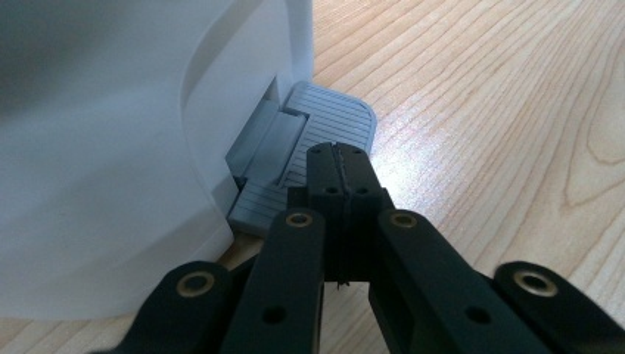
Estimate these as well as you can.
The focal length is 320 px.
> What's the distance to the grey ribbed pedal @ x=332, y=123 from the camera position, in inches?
5.1 in
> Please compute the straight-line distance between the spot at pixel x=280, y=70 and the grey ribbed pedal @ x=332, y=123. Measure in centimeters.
2.8 cm
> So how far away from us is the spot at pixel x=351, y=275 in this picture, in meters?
0.086 m
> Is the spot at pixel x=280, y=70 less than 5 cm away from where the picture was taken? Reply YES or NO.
NO
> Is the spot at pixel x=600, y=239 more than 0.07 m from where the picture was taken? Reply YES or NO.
YES
